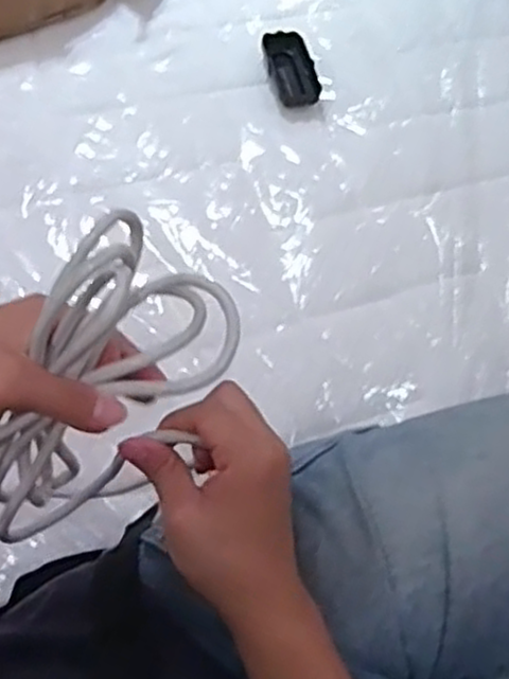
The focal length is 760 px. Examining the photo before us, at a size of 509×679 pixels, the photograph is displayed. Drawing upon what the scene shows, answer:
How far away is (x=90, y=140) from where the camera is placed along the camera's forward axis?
0.82 m

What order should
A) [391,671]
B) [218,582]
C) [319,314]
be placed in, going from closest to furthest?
[218,582] < [391,671] < [319,314]

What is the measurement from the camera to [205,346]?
2.290ft

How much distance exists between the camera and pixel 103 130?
2.710 feet

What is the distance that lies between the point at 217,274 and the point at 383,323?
0.17 metres

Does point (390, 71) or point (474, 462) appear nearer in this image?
point (474, 462)

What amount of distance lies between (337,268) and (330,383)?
0.12 meters

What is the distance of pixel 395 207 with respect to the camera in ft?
2.64

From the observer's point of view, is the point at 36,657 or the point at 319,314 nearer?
the point at 36,657

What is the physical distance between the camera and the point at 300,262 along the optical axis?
766 millimetres

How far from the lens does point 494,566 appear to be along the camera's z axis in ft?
1.53

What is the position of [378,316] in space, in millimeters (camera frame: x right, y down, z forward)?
(121, -25, 745)

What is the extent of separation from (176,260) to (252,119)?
20.4 cm

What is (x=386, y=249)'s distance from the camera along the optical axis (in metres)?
0.78

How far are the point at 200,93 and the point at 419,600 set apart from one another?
0.61 m

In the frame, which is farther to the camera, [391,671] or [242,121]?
[242,121]

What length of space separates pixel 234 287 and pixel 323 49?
1.188 ft

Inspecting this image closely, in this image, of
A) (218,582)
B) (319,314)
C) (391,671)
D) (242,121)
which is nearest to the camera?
(218,582)

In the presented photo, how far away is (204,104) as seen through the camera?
2.816 feet

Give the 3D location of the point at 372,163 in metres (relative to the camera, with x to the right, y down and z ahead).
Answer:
(0.132, -0.198, 0.830)

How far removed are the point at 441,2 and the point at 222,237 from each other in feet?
1.57

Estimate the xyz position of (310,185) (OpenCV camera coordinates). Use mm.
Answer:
(61, -168, 810)

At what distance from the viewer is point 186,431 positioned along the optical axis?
0.46 metres
